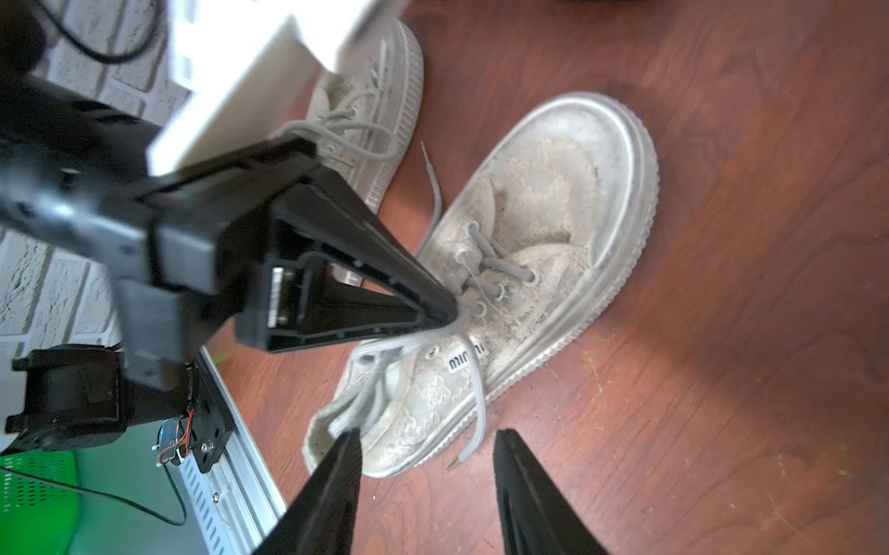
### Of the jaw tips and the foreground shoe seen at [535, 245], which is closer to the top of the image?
The foreground shoe seen at [535, 245] is closer to the top edge than the jaw tips.

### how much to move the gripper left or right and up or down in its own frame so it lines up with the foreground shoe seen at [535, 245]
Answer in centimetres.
The gripper should go 5.2 centimetres to the right and 3.0 centimetres up.

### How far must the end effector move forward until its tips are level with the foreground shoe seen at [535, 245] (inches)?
I'd say 3.2 inches.

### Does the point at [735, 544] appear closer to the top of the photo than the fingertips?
No.

